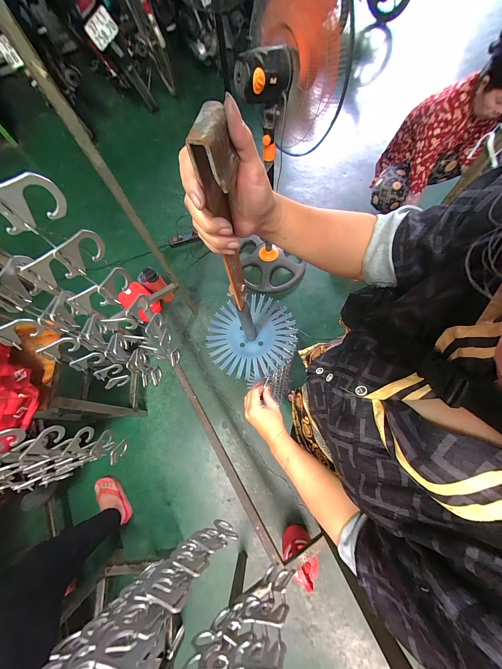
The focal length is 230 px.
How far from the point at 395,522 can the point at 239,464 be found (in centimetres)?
109.4

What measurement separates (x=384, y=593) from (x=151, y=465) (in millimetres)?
1246

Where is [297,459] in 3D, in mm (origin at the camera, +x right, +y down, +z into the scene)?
(83, 223, 416)

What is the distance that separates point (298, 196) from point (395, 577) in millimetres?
2213

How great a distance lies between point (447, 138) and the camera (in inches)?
51.53

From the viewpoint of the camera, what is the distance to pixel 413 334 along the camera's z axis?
0.25 metres

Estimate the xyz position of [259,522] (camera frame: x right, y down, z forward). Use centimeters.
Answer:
(2.8, 64.9, 80.4)

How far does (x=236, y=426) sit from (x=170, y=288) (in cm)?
80.1

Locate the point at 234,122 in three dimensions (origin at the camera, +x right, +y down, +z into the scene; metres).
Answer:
(-0.012, -0.153, 0.169)

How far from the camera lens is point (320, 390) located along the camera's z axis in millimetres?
402

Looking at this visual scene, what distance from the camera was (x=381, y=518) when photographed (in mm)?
223

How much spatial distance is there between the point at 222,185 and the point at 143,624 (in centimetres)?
37.5

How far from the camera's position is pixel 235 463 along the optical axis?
1.18 meters

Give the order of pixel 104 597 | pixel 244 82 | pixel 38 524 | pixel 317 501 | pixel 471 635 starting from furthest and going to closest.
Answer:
pixel 38 524
pixel 104 597
pixel 244 82
pixel 317 501
pixel 471 635

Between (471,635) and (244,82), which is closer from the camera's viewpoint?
(471,635)

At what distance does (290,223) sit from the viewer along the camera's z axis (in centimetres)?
27.7

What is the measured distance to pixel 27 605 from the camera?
57.6 cm

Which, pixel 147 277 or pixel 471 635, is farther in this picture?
pixel 147 277

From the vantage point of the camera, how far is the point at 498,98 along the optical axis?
1097 mm

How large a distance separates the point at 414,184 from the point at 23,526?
2765mm

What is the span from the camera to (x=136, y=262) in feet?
5.45

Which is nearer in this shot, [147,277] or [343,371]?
[343,371]

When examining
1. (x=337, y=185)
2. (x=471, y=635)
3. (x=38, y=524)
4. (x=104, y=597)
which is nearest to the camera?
(x=471, y=635)
